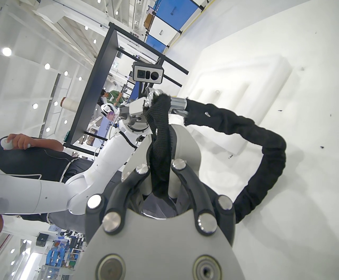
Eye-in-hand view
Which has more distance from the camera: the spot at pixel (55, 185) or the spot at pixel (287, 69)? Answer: spot at pixel (55, 185)
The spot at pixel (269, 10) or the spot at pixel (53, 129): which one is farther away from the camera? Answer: spot at pixel (53, 129)
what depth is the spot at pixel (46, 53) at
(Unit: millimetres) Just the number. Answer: 3417
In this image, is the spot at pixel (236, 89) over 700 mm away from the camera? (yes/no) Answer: No
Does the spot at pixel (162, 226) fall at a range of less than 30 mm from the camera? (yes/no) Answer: No
